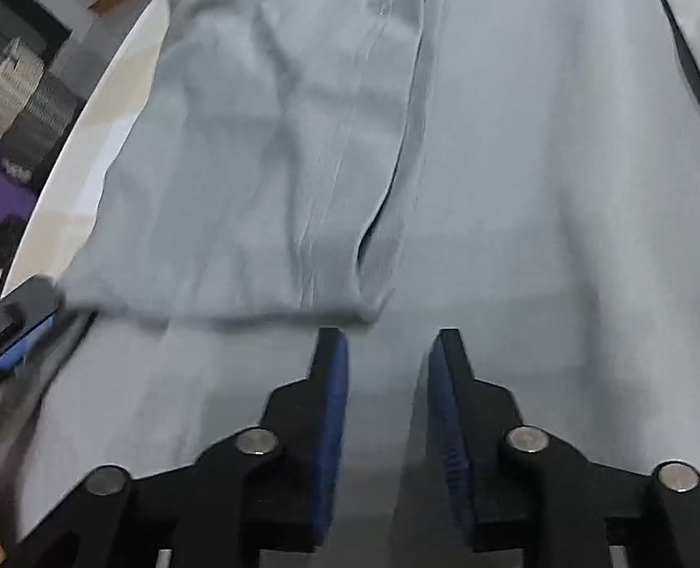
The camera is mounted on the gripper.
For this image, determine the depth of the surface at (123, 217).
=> 21.9 cm
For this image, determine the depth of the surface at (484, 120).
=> 14.3 cm
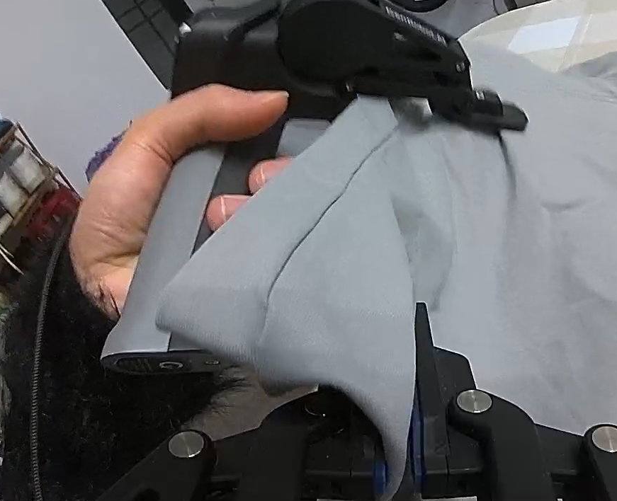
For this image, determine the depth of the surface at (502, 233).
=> 20.2 cm
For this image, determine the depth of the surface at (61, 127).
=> 173.3 cm
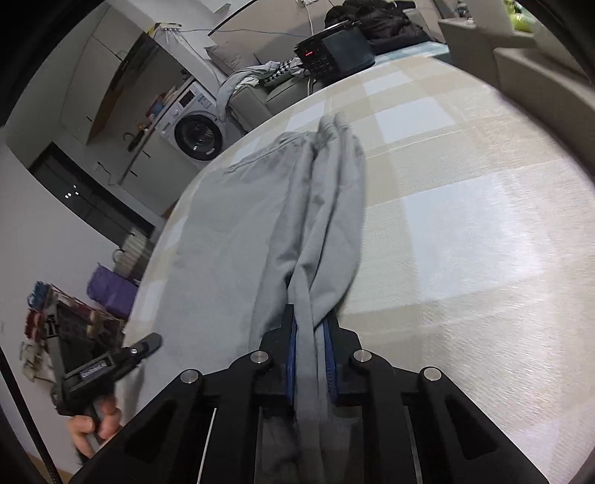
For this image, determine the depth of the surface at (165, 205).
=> 249.7 cm
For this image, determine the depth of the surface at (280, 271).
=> 14.3 cm
